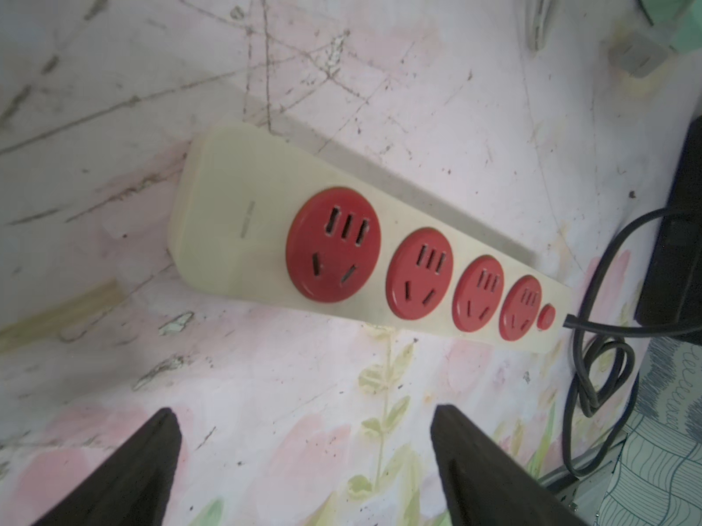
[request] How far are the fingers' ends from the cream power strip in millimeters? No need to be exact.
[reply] 57 mm
